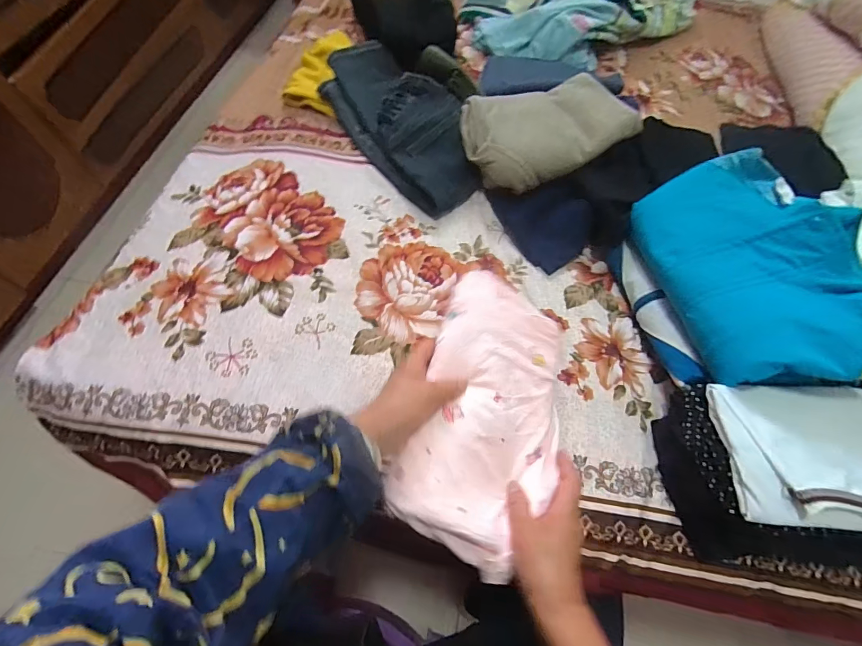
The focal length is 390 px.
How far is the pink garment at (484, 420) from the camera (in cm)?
42.6
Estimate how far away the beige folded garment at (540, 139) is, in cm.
66.8
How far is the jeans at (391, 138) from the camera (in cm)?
70.2
